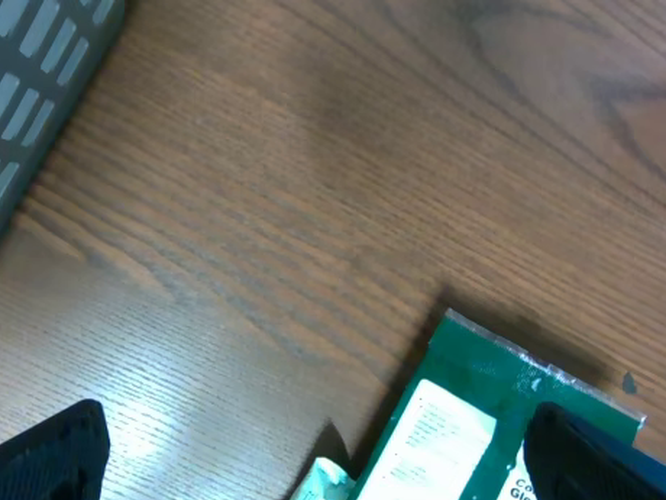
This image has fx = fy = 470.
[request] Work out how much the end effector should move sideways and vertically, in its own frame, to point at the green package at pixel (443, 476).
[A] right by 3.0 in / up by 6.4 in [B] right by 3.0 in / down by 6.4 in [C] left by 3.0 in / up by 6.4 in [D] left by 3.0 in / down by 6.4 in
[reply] B
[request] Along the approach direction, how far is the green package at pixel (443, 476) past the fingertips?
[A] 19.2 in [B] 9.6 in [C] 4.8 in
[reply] C
